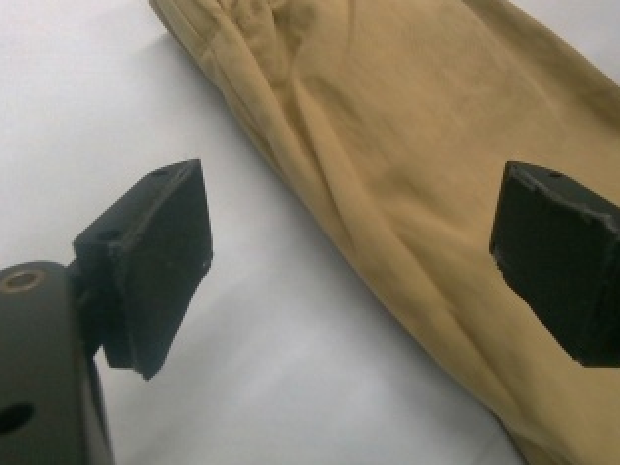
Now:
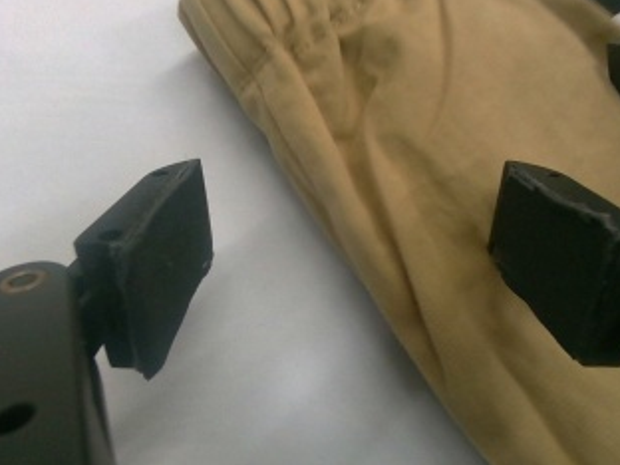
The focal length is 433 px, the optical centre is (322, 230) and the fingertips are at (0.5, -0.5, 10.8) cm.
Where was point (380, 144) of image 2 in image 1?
[305, 85]
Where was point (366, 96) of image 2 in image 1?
[294, 52]
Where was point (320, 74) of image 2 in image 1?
[259, 38]
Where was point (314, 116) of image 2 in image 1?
[255, 67]
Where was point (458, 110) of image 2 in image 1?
[359, 55]
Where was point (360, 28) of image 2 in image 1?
[287, 1]
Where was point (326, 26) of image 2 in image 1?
[262, 2]
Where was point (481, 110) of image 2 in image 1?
[378, 55]
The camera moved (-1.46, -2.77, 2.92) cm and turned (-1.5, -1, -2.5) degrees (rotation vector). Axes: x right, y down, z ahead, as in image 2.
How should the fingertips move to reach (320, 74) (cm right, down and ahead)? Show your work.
Same point in image 1: (259, 38)
Lens distortion: small
Without the rotation = (259, 38) rotated by (1.5, 1, 2.5) degrees = (275, 22)
Shift in y = 22 - 74 = -52 px
Pixels from centre = 22 - 230 = -208 px
Depth = (focal length * move down - pixels from centre * move ahead) / shift = (433 * (-2.77) - (-208) * 2.92) / (-52) = (-1199.41 - (-607.36)) / (-52) = -592.05 / (-52) = 11.4 cm
Right of the camera = (x - centre x) * depth / focal length = (320 - 322) * 11.4 / 433 = -0.1 cm
Down from the camera = (y - centre y) * depth / focal length = (74 - 230) * 11.4 / 433 = -4.1 cm
From the fingertips = (right, down, depth) - fingertips = (-0.1, -4.1, 11.4) - (0.5, -0.5, 10.8) = (-0.6, -3.6, 0.6) cm
Is that point where the fingertips would close? no
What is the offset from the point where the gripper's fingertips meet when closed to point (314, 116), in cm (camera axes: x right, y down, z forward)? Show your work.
Same point in image 1: (255, 67)
Lens distortion: small
Without the rotation = (255, 67) rotated by (1.5, 1, 2.5) degrees = (270, 52)
Shift in y = 52 - 116 = -64 px
Pixels from centre = 52 - 230 = -178 px
Depth = (focal length * move down - pixels from centre * move ahead) / shift = (433 * (-2.77) - (-178) * 2.92) / (-64) = (-1199.41 - (-519.76)) / (-64) = -679.65 / (-64) = 10.6 cm
Right of the camera = (x - centre x) * depth / focal length = (314 - 322) * 10.6 / 433 = -0.2 cm
Down from the camera = (y - centre y) * depth / focal length = (116 - 230) * 10.6 / 433 = -2.8 cm
From the fingertips = (right, down, depth) - fingertips = (-0.2, -2.8, 10.6) - (0.5, -0.5, 10.8) = (-0.7, -2.3, -0.2) cm
Is that point where the fingertips would close? no
